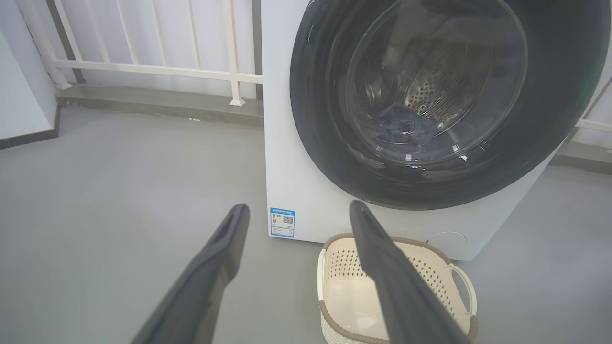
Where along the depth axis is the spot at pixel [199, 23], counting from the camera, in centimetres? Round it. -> 110 cm
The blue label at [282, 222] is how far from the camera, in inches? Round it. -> 25 in
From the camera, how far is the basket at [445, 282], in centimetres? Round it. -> 50 cm
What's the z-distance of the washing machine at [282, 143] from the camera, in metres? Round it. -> 0.49 m
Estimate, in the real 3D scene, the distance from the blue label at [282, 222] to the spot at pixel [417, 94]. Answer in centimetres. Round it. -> 44 cm
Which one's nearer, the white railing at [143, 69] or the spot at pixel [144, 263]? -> The spot at pixel [144, 263]
